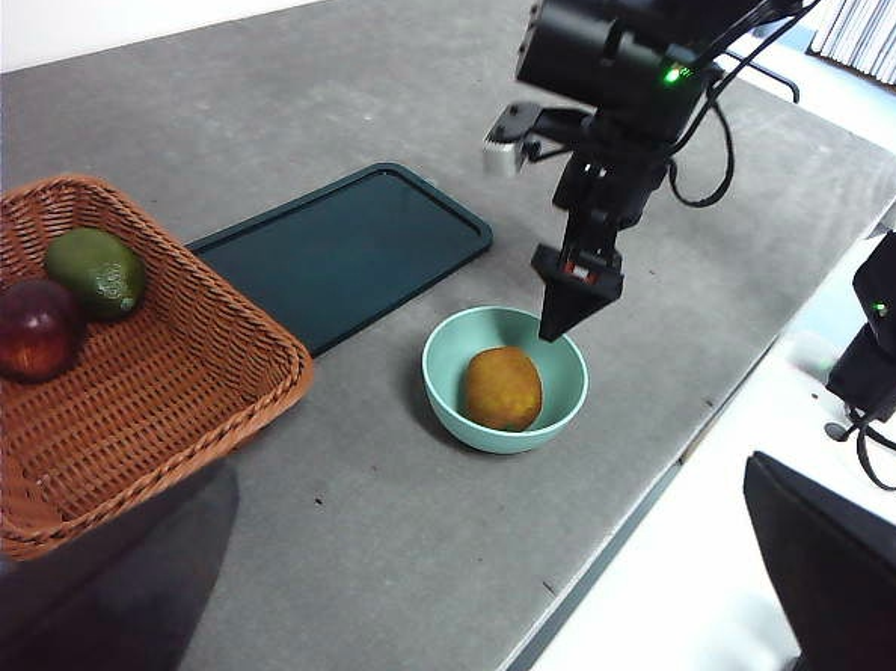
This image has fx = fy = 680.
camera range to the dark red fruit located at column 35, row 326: 43.8 cm.
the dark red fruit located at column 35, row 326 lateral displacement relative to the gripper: 29.3 cm to the left.
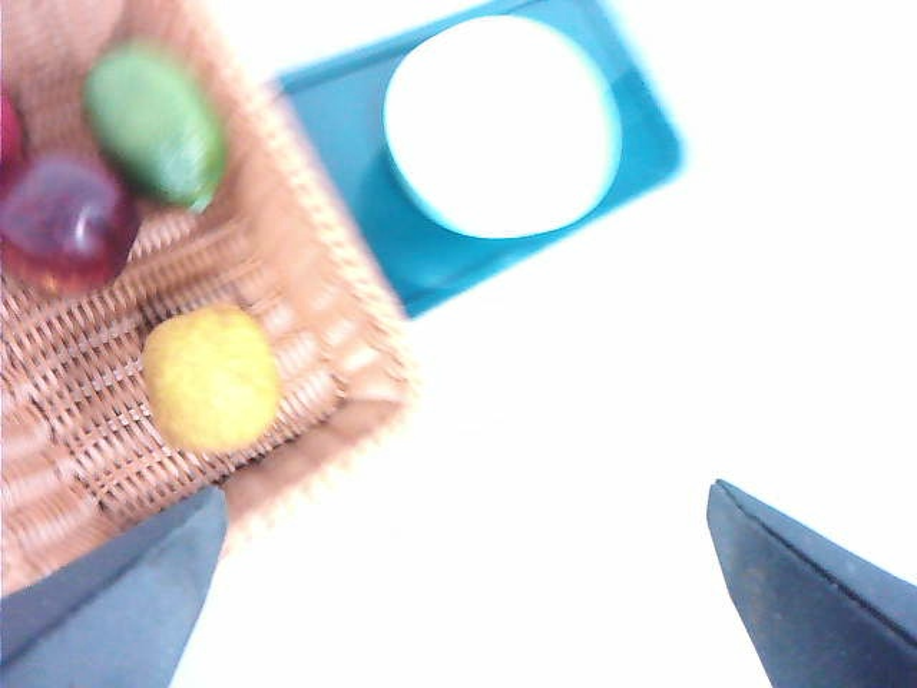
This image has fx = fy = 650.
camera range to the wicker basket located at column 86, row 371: 32.9 cm.
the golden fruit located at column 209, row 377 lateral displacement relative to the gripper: 11.8 cm to the left.
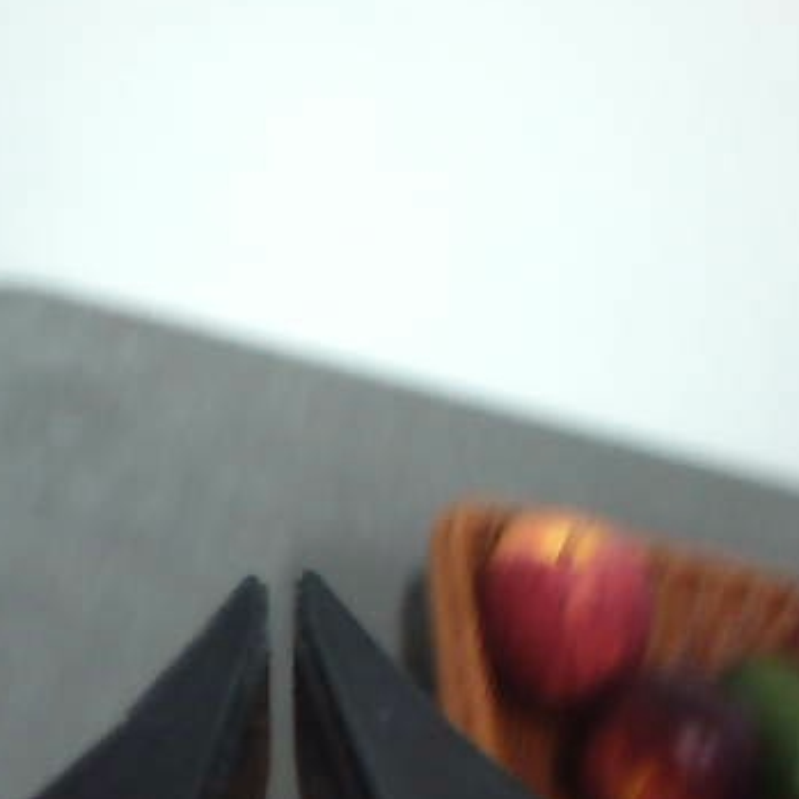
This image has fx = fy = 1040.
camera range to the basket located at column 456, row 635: 39.1 cm.
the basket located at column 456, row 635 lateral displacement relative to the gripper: 6.4 cm to the right.
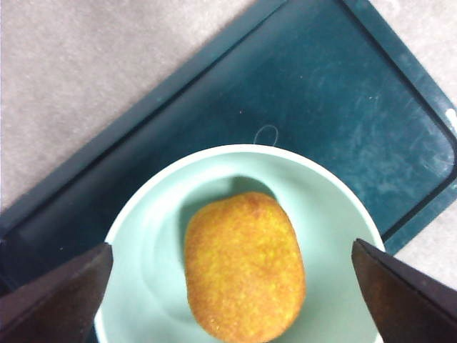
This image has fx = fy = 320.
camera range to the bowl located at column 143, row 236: 16.7 cm.
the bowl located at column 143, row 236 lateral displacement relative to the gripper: 4.8 cm to the left.
